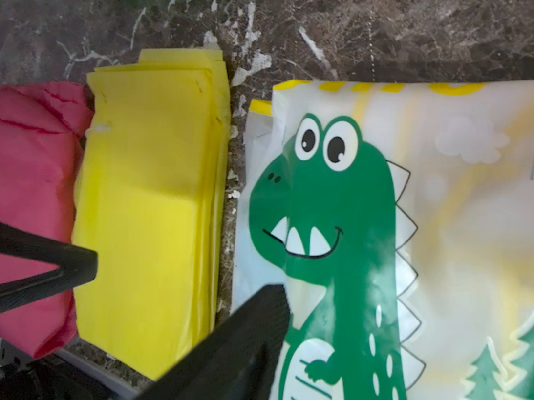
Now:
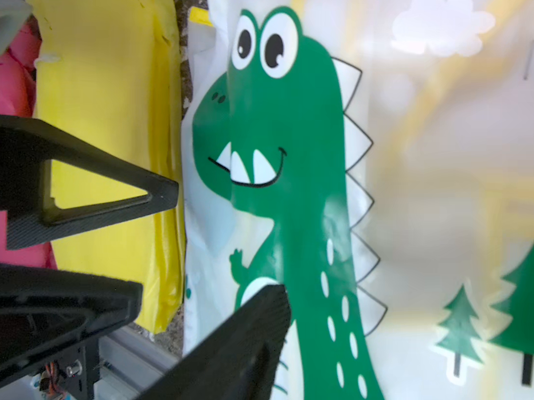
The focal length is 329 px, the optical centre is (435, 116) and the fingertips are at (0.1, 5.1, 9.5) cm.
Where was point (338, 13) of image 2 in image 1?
[391, 126]
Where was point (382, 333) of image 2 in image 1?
[420, 387]
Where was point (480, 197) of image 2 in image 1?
[500, 273]
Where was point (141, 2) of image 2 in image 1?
[201, 87]
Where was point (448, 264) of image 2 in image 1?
[476, 327]
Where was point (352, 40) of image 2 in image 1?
[402, 148]
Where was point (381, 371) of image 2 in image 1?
out of view
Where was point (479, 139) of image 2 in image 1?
[498, 227]
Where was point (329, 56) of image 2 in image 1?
[384, 159]
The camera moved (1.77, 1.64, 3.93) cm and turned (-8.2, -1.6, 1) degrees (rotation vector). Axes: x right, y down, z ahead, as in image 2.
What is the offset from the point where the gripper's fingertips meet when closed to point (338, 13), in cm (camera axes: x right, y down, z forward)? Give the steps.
Match in image 1: (391, 126)
Lens distortion: small, but non-square pixels can throw off triangulation
Depth by eye ≈ 11.7 cm
Right of the camera ≈ -3.4 cm
Down from the camera ≈ -3.4 cm
From the fingertips = (right, down, depth) - fingertips = (-3.4, -3.4, 11.7) - (0.1, 5.1, 9.5) = (-3.5, -8.5, 2.2) cm
Would the fingertips close on that exact spot? no
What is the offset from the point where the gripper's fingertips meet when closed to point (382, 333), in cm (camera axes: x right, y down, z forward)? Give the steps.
Match in image 1: (420, 387)
Lens distortion: small
Corrected for the turn = (420, 387) rotated by (8.2, 1.6, -1) degrees = (434, 316)
Parallax in x = 434 - 382 = 52 px
Pixels from centre = 434 - 435 = -1 px
Depth = (focal length × move right - pixels from centre × move ahead) / parallax = (329 × 1.77 - (-1) × 3.93) / 52 = (582.33 - (-3.93)) / 52 = 586.26 / 52 = 11.3 cm
Right of the camera ≈ -1.8 cm
Down from the camera ≈ 7.0 cm
From the fingertips = (right, down, depth) - fingertips = (-1.8, 7.0, 11.3) - (0.1, 5.1, 9.5) = (-1.9, 1.9, 1.8) cm
Would the fingertips close on that exact spot? no
